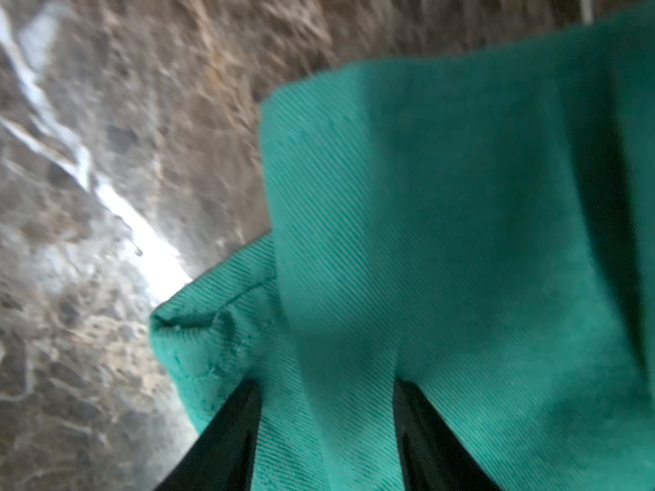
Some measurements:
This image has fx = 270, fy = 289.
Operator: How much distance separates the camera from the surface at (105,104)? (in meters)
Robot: 0.08 meters.
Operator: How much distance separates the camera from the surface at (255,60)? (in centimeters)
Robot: 8 centimeters.
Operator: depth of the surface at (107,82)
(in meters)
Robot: 0.08 meters.
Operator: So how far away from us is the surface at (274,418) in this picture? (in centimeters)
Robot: 9 centimeters.
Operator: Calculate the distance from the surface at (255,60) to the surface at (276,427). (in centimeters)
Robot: 11 centimeters.
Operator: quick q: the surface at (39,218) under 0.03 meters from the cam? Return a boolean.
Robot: False
